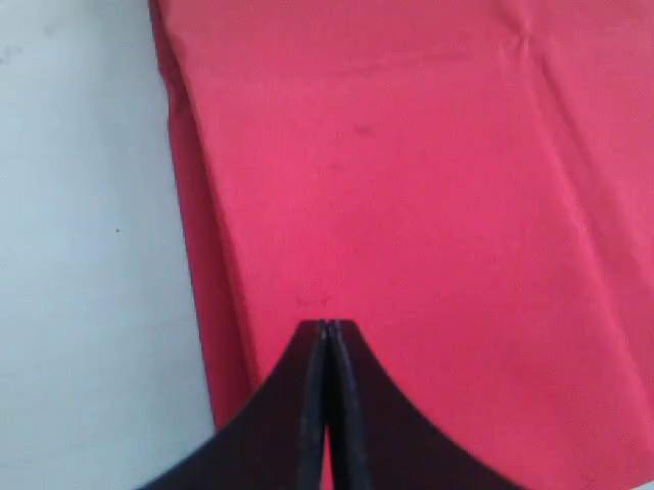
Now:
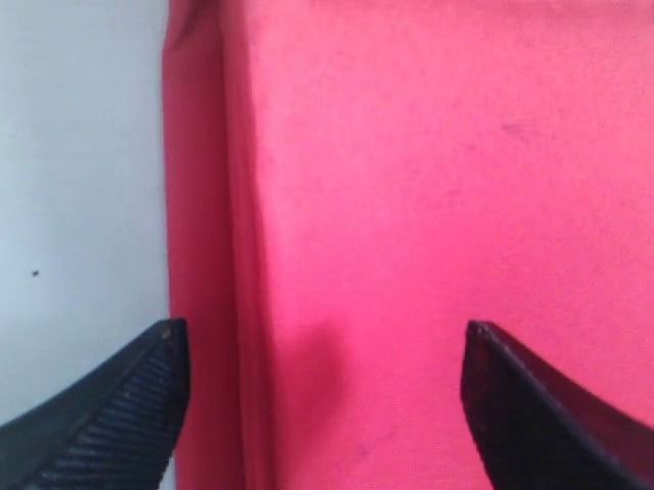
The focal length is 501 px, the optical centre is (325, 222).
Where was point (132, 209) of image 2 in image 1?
[166, 194]
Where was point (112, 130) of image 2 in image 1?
[154, 158]
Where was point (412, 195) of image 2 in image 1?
[317, 169]
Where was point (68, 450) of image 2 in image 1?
on the gripper
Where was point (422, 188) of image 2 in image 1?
[322, 165]
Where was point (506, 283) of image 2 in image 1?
[392, 214]
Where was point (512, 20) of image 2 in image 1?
[354, 75]
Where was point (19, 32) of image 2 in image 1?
[111, 123]
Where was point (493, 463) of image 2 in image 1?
on the gripper
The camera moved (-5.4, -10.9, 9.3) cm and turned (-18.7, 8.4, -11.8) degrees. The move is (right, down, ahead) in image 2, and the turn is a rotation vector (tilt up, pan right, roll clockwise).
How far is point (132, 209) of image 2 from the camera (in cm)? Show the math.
Same point in image 1: (166, 194)
Lens distortion: small
With the camera's turn undone = (166, 194) rotated by (18.7, -8.4, 11.8) degrees = (91, -33)
Shift in y = -33 - 209 = -242 px
Pixels from centre = -33 - 222 = -255 px
Depth = (focal length · move down - pixels from centre · move ahead) / shift = (501 · (-10.9) - (-255) · 9.3) / (-242) = (-5460.9 - (-2371.5)) / (-242) = -3089.4 / (-242) = 12.8 cm
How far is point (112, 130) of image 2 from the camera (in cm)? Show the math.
Same point in image 1: (154, 158)
Lens distortion: small
With the camera's turn undone = (154, 158) rotated by (18.7, -8.4, 11.8) degrees = (79, -83)
Shift in y = -83 - 130 = -213 px
Pixels from centre = -83 - 222 = -305 px
Depth = (focal length · move down - pixels from centre · move ahead) / shift = (501 · (-10.9) - (-305) · 9.3) / (-213) = (-5460.9 - (-2836.5)) / (-213) = -2624.4 / (-213) = 12.3 cm
